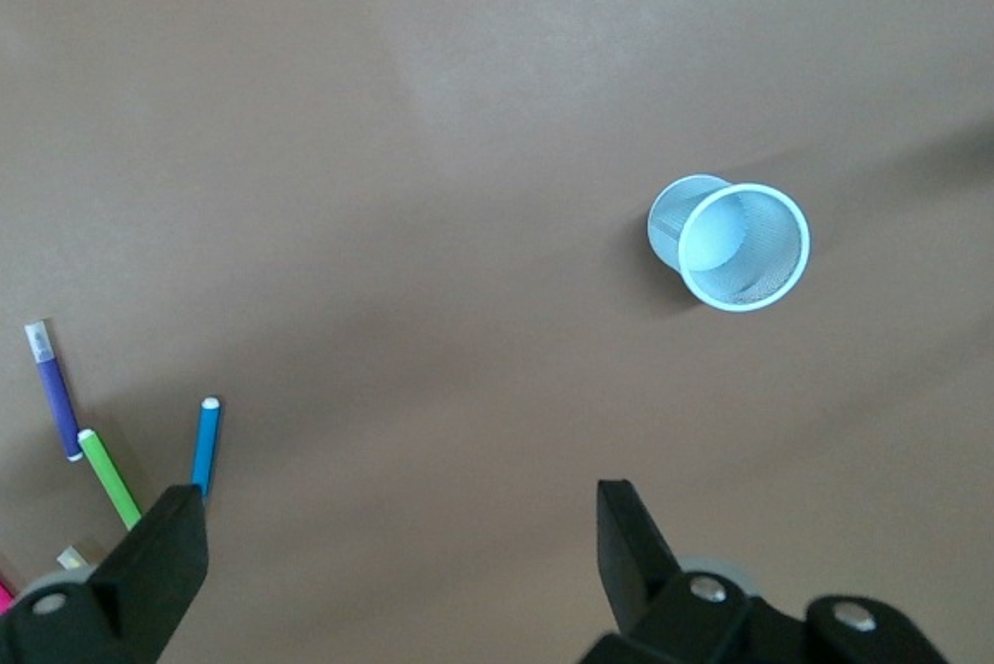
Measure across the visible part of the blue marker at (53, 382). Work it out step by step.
Actual size ≈ 12.8 cm
Endpoints: (34, 325), (78, 459)
Size in the image = √((78 − 34)² + (459 − 325)²) = 141 px
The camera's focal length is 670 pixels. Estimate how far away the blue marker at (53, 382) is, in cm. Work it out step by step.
Depth = focal length × actual size / size in the image = 670 × 12.8 / 141 = 60.8 cm
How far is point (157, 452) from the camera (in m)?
0.613
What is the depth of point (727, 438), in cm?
58.6
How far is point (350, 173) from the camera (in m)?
0.557
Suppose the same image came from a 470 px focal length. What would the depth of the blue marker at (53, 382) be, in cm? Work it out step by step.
Depth = focal length × actual size / size in the image = 470 × 12.8 / 141 = 42.7 cm
